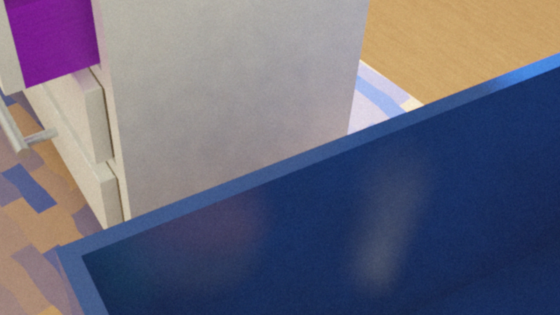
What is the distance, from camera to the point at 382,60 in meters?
1.842

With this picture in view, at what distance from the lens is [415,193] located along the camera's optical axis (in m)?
0.459

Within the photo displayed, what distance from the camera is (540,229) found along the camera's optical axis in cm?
59.7

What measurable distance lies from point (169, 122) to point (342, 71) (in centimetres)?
13.9

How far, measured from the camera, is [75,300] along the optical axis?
1.109 ft

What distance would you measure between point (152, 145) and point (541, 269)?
312 millimetres

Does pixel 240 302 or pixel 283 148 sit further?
pixel 283 148

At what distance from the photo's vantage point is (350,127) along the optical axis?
2.334 feet

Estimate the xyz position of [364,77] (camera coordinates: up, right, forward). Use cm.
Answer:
(7.5, 7.9, 75.7)

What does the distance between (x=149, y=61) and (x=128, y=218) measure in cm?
14.2

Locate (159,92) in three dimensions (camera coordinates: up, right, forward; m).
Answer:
(0.040, -0.074, 0.491)

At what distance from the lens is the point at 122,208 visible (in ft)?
1.916

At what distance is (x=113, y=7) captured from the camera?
42.8cm

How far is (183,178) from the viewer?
0.561 m

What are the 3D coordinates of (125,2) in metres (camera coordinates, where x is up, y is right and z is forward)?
(0.083, -0.083, 0.430)

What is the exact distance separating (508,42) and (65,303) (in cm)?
154.6

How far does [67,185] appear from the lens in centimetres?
65.1

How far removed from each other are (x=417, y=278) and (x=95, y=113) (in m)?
0.240

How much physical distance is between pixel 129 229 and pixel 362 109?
407mm
